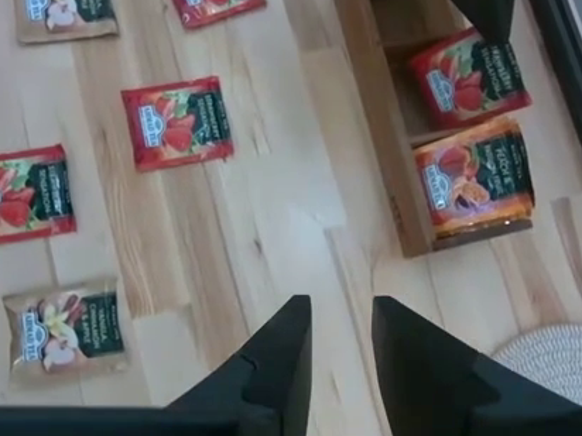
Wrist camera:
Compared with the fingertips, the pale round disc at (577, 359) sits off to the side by 21.2 cm to the right.
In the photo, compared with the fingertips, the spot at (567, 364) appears lower.
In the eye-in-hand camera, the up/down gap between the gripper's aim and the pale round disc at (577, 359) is 16.8 cm down.
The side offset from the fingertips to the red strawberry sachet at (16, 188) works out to 21.5 cm to the left.
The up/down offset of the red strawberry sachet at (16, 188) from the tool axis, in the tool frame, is 3.0 cm down.
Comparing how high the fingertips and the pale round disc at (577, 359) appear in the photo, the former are higher.
